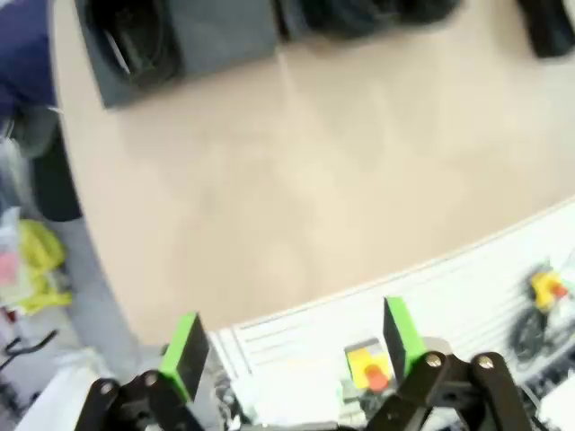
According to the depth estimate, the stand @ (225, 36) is 12.2in from the camera.
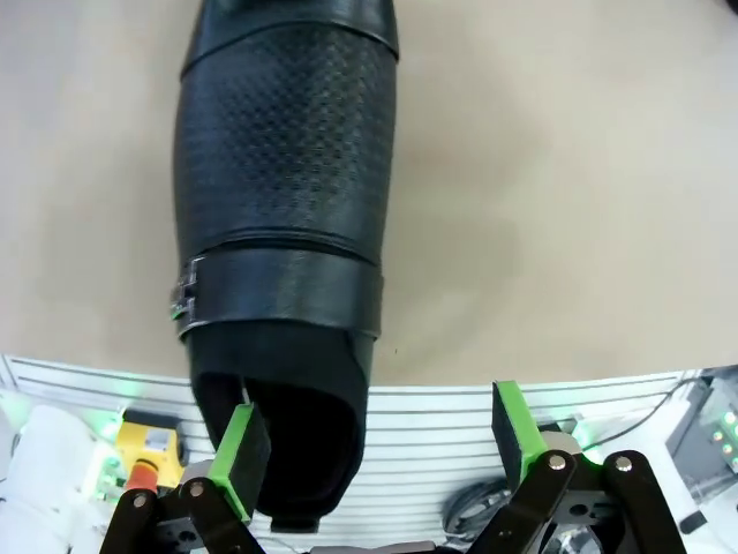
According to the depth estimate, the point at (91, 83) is 6.0in from the camera.
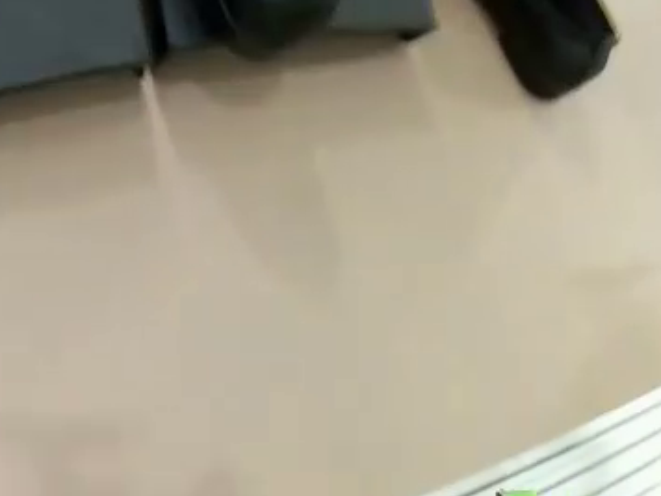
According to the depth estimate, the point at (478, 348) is 20.4in from the camera.
